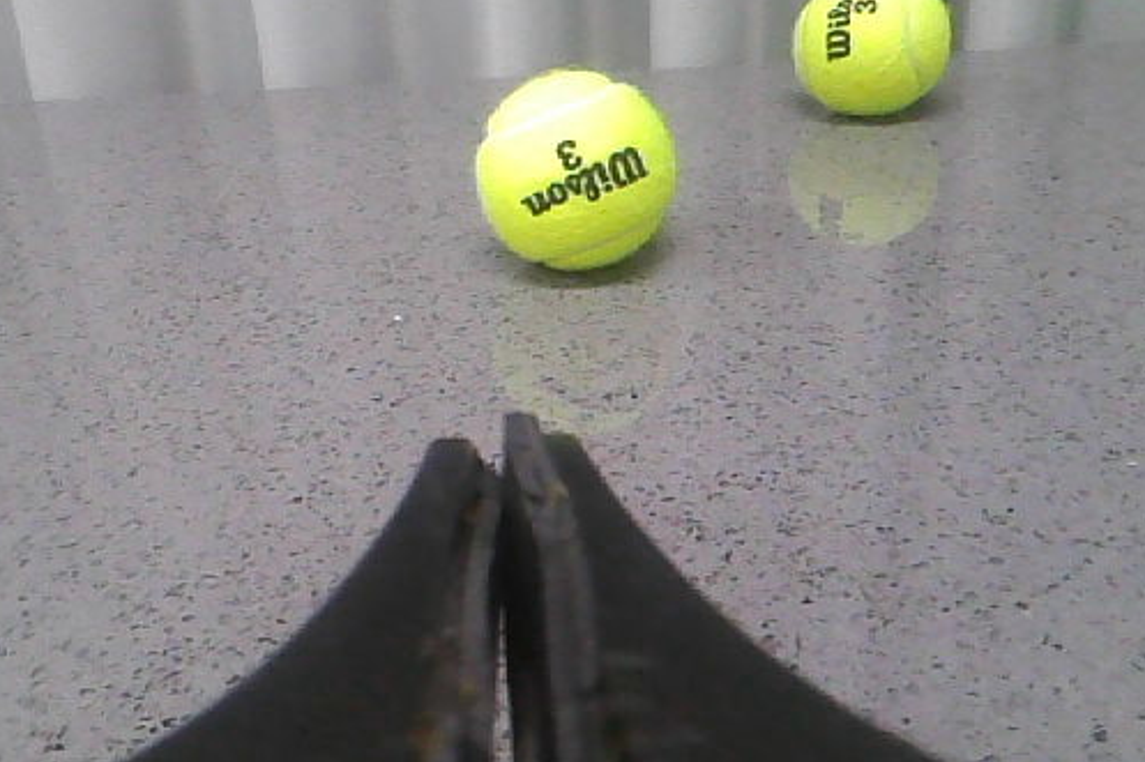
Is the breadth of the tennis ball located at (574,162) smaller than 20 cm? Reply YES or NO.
YES.

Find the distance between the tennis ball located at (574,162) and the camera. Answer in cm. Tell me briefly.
Measured from the camera, the tennis ball located at (574,162) is 35.8 cm away.

